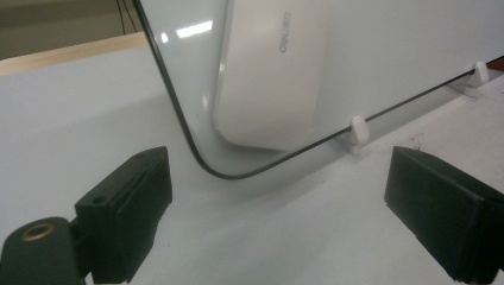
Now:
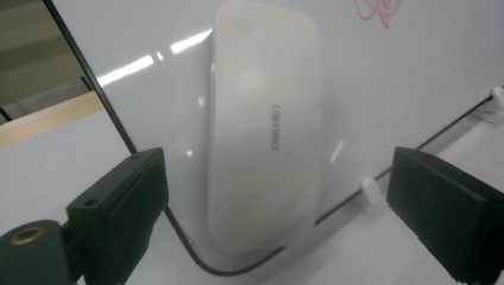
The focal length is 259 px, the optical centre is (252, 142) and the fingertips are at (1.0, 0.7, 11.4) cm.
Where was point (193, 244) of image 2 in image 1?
[197, 142]
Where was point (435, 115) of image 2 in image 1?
[422, 75]
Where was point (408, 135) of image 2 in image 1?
[395, 88]
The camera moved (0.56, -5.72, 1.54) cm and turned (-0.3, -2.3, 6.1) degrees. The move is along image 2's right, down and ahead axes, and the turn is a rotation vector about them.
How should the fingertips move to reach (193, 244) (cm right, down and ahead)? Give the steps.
Match in image 1: (197, 142)
Lens distortion: small
Without the rotation = (197, 142) rotated by (0.3, 2.3, -6.1) degrees = (208, 146)
Disparity in y = 146 − 244 = -98 px
Pixels from centre = 146 − 142 = 4 px
Depth = (focal length × move down − pixels from centre × move ahead) ÷ disparity = (259 × (-5.72) − 4 × 1.54) ÷ (-98) = (-1481.48 − 6.16) ÷ (-98) = -1487.64 ÷ (-98) = 15.2 cm
Right of the camera = (x − centre x) × depth ÷ focal length = (193 − 252) × 15.2 ÷ 259 = -3.5 cm
Down from the camera = (y − centre y) × depth ÷ focal length = (244 − 142) × 15.2 ÷ 259 = 6.0 cm
From the fingertips = (right, down, depth) − fingertips = (-3.5, 6.0, 15.2) − (1.0, 0.7, 11.4) = (-4.5, 5.3, 3.8) cm
Between the fingers? no
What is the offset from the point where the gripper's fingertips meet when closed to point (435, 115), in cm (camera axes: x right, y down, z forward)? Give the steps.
Match in image 1: (422, 75)
Lens distortion: small
Without the rotation = (422, 75) rotated by (0.3, 2.3, -6.1) degrees = (429, 53)
Disparity in y = 53 − 115 = -62 px
Pixels from centre = 53 − 142 = -89 px
Depth = (focal length × move down − pixels from centre × move ahead) ÷ disparity = (259 × (-5.72) − (-89) × 1.54) ÷ (-62) = (-1481.48 − (-137.06)) ÷ (-62) = -1344.42 ÷ (-62) = 21.7 cm
Right of the camera ≈ 15.6 cm
Down from the camera ≈ -2.3 cm
From the fingertips = (right, down, depth) − fingertips = (15.6, -2.3, 21.7) − (1.0, 0.7, 11.4) = (14.6, -3.0, 10.3) cm
Between the fingers? no
